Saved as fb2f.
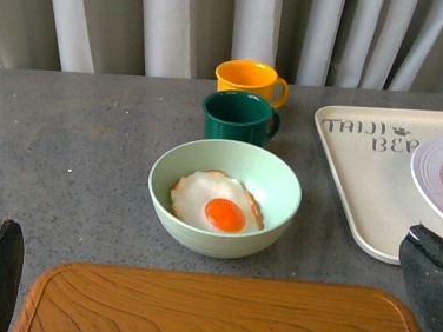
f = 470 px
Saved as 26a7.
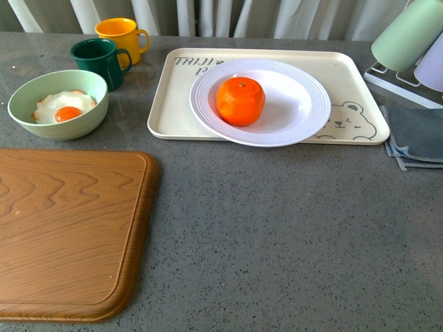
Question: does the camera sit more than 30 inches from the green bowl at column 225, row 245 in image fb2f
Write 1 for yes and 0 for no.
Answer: 0

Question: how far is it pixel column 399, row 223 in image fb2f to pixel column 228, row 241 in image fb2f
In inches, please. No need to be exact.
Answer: 8 inches

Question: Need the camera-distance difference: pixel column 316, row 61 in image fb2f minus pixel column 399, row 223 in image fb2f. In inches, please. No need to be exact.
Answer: 8 inches

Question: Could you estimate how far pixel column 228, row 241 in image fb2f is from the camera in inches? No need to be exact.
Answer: 14 inches

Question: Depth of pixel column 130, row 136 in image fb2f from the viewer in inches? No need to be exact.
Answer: 22 inches

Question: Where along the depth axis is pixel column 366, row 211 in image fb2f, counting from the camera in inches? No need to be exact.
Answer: 19 inches

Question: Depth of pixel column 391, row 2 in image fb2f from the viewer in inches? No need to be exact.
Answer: 24 inches

